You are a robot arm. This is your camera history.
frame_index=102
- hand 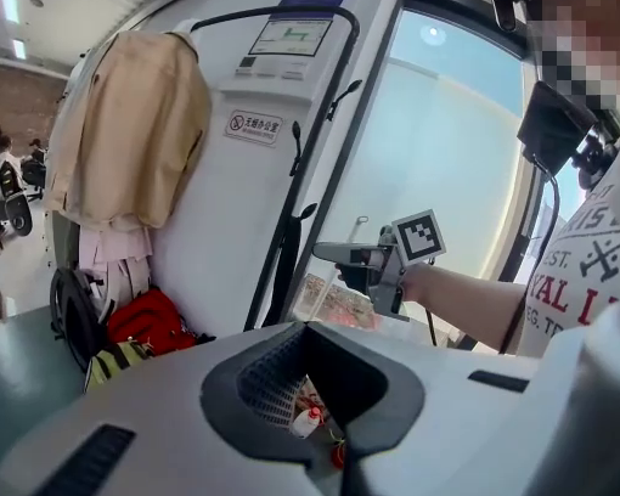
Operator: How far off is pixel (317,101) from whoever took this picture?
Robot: Approx. 19.6 inches.
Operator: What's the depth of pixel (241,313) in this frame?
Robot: Approx. 28.6 inches.
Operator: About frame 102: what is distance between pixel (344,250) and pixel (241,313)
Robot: Approx. 24.7 inches.
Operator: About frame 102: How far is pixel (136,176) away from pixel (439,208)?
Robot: Approx. 52.4 inches.
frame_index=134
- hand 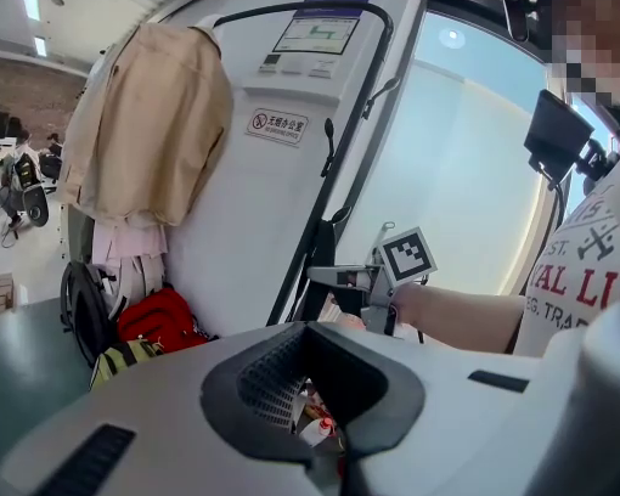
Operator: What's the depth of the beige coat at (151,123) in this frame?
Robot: Approx. 15.6 inches.
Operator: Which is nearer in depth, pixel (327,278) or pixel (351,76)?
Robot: Pixel (327,278).
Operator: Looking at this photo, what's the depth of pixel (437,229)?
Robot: Approx. 30.3 inches.
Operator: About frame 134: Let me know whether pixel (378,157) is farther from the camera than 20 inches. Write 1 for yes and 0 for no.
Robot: 1
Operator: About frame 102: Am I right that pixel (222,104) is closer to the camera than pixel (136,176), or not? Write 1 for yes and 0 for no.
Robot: 0
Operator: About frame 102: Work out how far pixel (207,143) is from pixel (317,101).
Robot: Approx. 19.9 inches.
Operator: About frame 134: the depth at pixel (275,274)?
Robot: Approx. 25.9 inches.
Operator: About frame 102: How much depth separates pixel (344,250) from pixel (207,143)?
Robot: Approx. 15.0 inches.
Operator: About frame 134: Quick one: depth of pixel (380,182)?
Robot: Approx. 32.0 inches.
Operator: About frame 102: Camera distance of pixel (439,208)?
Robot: Approx. 31.1 inches.
